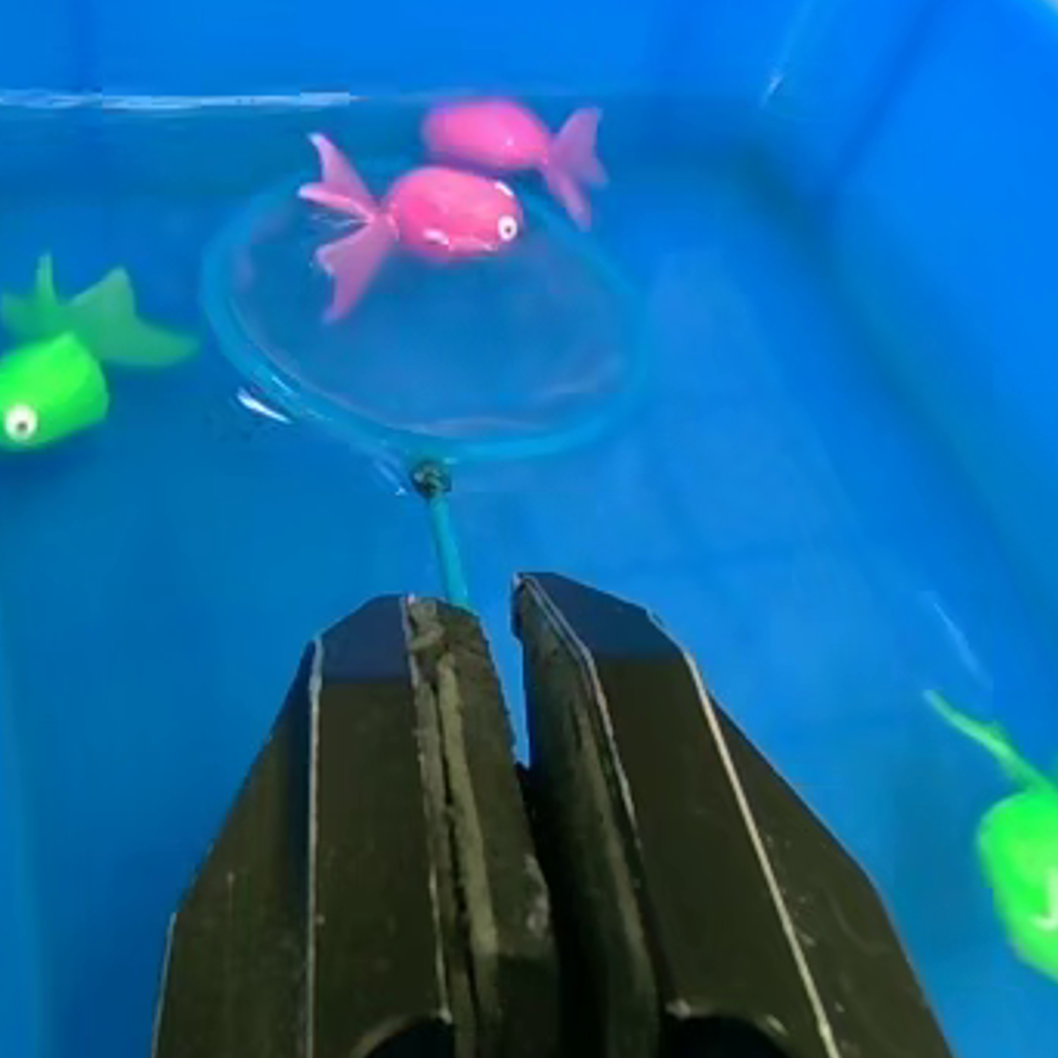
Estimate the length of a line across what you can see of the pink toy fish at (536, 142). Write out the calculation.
True size ≈ 3.5 cm
Endpoints: (454, 104), (605, 175)
Size in pixels = sqrt((605 - 454)^2 + (175 - 104)^2) = 167 px
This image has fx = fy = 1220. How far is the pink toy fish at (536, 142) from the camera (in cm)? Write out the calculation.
Distance = focal length * true size / size in pixels = 1220 * 3.5 / 167 = 25.6 cm
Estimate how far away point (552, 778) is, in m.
0.072
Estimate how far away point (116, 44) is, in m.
0.212
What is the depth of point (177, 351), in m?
0.196
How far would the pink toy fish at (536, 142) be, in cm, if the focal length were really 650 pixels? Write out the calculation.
Distance = focal length * true size / size in pixels = 650 * 3.5 / 167 = 13.6 cm
